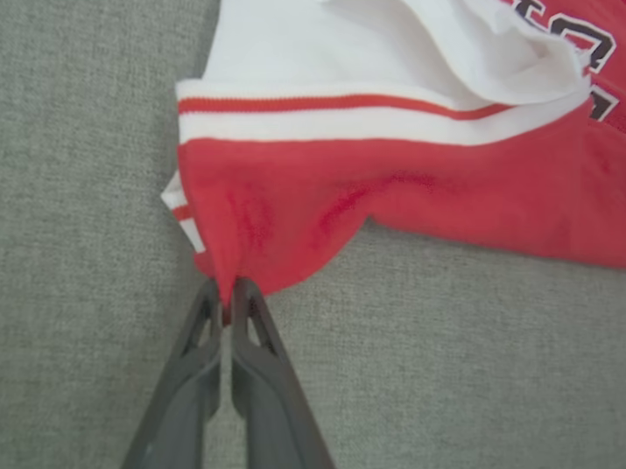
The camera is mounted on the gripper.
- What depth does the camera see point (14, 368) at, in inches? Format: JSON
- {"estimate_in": 3.2}
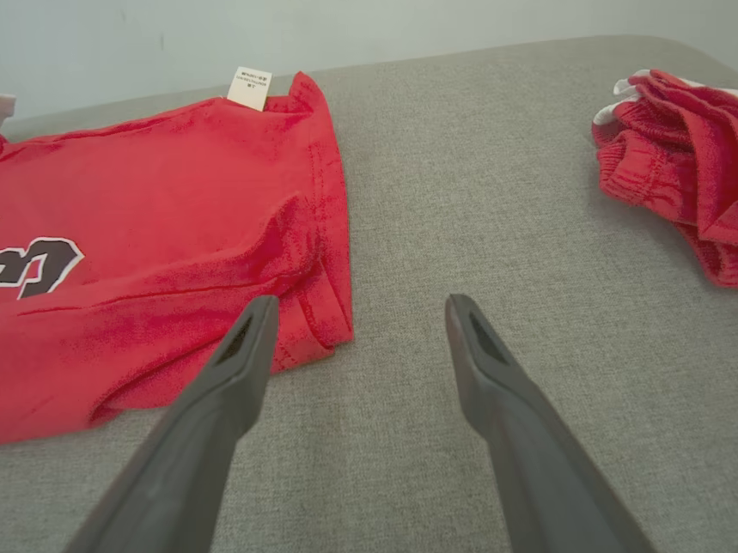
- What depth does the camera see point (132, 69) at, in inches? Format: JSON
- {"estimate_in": 20.6}
